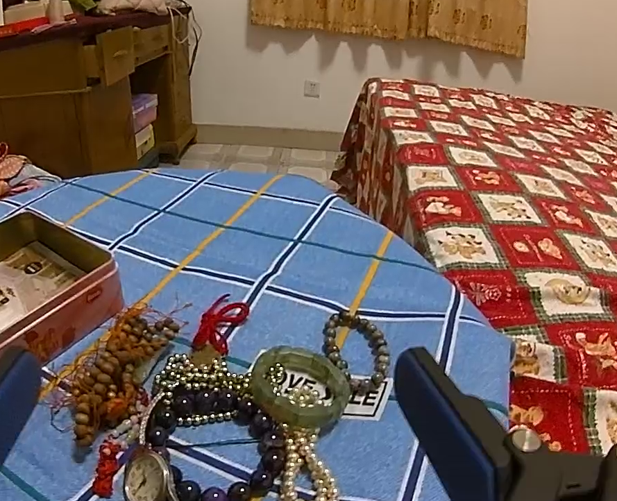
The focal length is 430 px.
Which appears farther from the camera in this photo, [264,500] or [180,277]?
[180,277]

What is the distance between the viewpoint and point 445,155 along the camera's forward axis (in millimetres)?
699

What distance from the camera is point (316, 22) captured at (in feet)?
6.370

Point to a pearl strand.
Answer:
[307, 484]

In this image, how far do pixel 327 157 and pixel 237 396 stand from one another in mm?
2132

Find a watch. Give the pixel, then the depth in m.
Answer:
(147, 481), 0.187 m

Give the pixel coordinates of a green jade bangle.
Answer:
(300, 384)

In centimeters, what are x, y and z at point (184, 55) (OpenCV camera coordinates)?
(-61.1, -101.8, 197.6)

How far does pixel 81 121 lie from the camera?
1.126 meters

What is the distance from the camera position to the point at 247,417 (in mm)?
245

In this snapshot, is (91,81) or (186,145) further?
(186,145)

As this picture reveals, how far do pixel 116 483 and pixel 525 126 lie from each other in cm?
114.7

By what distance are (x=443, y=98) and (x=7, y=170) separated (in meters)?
1.343

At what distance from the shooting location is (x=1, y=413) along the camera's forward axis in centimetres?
7.0

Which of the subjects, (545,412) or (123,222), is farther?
(123,222)

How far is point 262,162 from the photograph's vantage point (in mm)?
2165

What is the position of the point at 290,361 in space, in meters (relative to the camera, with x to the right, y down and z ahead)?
(-0.010, 0.073, 0.275)

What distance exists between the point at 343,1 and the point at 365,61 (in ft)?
1.157

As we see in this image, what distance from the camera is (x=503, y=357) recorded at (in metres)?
0.266

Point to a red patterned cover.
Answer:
[609, 255]

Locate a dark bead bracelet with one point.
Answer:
(355, 345)

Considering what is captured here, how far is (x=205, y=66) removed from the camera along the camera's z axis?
6.990 feet
